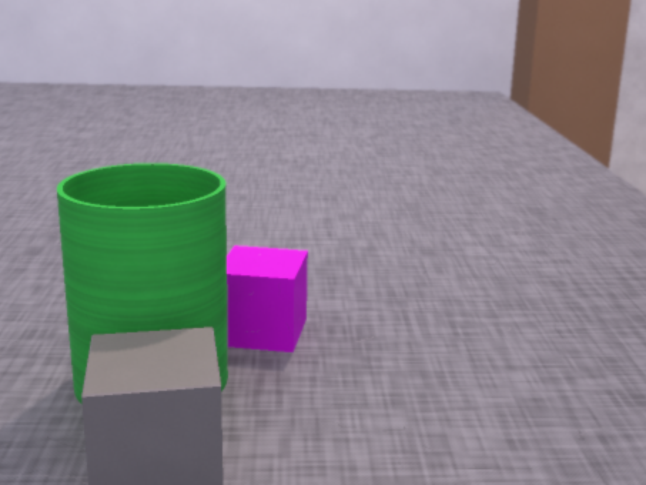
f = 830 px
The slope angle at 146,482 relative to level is 90°.
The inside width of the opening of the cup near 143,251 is 4.9 cm.
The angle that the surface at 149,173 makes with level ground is 90°.
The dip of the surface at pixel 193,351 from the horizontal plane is 0°.
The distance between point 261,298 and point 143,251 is 6.8 cm.
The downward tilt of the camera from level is 20°.
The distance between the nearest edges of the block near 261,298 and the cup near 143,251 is 0.6 cm.
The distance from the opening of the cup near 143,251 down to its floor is 6.2 cm.
